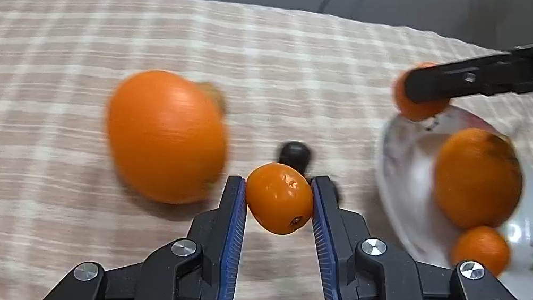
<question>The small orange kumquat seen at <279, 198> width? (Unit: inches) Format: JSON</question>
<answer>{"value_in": 0.9}</answer>
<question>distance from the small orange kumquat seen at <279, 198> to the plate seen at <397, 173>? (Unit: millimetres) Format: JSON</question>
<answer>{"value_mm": 123}</answer>
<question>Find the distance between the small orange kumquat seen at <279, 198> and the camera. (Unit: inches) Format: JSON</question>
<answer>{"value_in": 4.3}</answer>
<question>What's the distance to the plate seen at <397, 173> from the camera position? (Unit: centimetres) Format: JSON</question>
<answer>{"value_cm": 20.3}</answer>
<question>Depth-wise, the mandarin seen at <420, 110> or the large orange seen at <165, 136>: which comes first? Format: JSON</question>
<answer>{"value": "large orange"}</answer>
